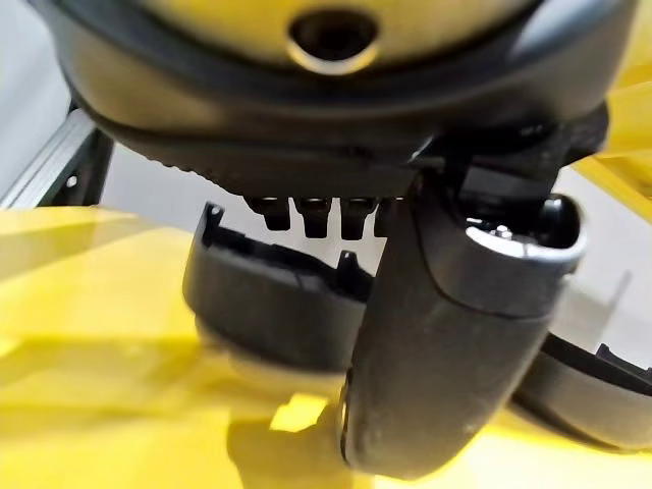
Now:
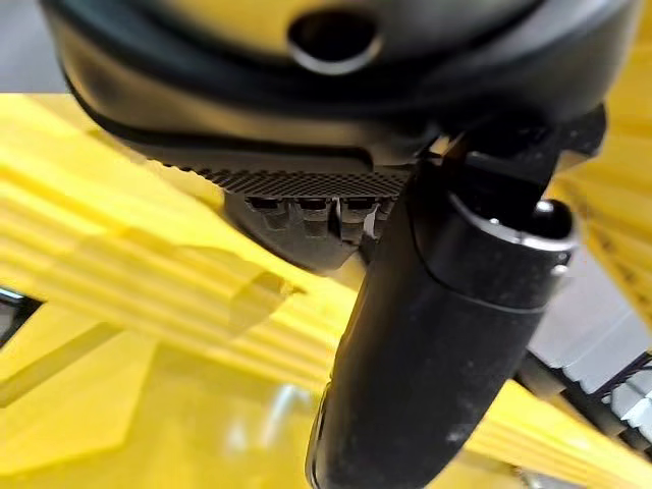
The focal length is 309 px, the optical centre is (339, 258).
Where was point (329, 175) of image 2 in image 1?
on the gripper
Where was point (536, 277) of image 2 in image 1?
on the gripper
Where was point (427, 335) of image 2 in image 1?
on the gripper
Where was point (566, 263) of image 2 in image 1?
on the gripper
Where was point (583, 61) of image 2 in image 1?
on the gripper
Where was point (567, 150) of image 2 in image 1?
on the gripper
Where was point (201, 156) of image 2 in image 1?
on the gripper
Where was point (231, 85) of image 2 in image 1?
on the gripper
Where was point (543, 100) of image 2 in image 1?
on the gripper
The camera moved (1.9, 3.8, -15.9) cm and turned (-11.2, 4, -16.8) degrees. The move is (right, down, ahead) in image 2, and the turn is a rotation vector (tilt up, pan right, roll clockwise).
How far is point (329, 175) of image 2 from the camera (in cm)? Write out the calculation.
Match in image 1: it moves with the camera, so can't triangulate
Depth ≈ 7.4 cm
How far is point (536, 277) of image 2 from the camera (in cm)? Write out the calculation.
Match in image 1: it moves with the camera, so can't triangulate
Depth ≈ 6.2 cm
